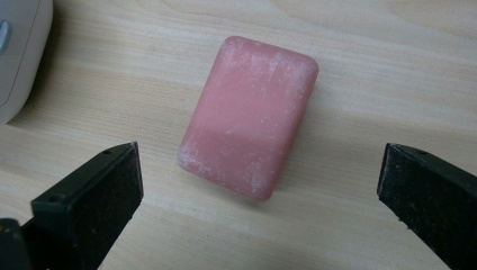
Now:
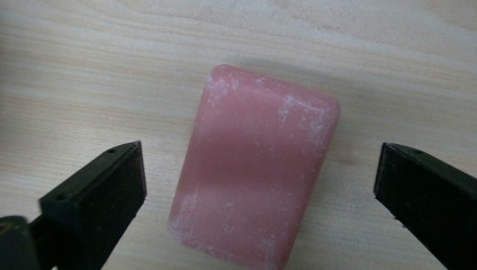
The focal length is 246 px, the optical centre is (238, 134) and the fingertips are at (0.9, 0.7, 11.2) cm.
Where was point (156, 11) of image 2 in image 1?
[191, 11]
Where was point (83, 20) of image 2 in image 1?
[139, 17]
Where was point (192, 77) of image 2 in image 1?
[212, 56]
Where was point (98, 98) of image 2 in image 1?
[139, 70]
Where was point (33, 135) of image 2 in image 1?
[85, 97]
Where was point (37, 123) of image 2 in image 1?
[90, 88]
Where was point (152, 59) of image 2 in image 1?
[183, 43]
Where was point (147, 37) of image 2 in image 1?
[182, 28]
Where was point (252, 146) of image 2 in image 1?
[248, 87]
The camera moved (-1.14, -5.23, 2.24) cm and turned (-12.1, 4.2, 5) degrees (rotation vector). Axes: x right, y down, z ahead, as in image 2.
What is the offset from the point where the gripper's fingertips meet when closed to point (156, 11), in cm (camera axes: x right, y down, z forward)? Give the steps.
In image 1: (191, 11)
Lens distortion: small
Corrected for the turn = (191, 11) rotated by (12.1, -4.2, -5) degrees = (149, -60)
Shift in y = -60 - 11 = -71 px
Pixels from centre = -60 - 134 = -194 px
Depth = (focal length * move down - pixels from centre * move ahead) / shift = (246 * (-5.23) - (-194) * 2.24) / (-71) = (-1286.58 - (-434.56)) / (-71) = -852.02 / (-71) = 12.0 cm
Right of the camera = (x - centre x) * depth / focal length = (156 - 238) * 12.0 / 246 = -4.0 cm
Down from the camera = (y - centre y) * depth / focal length = (11 - 134) * 12.0 / 246 = -6.0 cm
From the fingertips = (right, down, depth) - fingertips = (-4.0, -6.0, 12.0) - (0.9, 0.7, 11.2) = (-4.9, -6.7, 0.8) cm
Would closing now pinch that exact spot? no
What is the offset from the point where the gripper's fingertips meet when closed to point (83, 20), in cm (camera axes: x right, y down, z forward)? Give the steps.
In image 1: (139, 17)
Lens distortion: small
Corrected for the turn = (139, 17) rotated by (12.1, -4.2, -5) degrees = (88, -49)
Shift in y = -49 - 20 = -69 px
Pixels from centre = -49 - 134 = -183 px
Depth = (focal length * move down - pixels from centre * move ahead) / shift = (246 * (-5.23) - (-183) * 2.24) / (-69) = (-1286.58 - (-409.92)) / (-69) = -876.66 / (-69) = 12.7 cm
Right of the camera = (x - centre x) * depth / focal length = (83 - 238) * 12.7 / 246 = -8.0 cm
Down from the camera = (y - centre y) * depth / focal length = (20 - 134) * 12.7 / 246 = -5.9 cm
From the fingertips = (right, down, depth) - fingertips = (-8.0, -5.9, 12.7) - (0.9, 0.7, 11.2) = (-8.9, -6.6, 1.5) cm
Would closing now pinch that exact spot? no
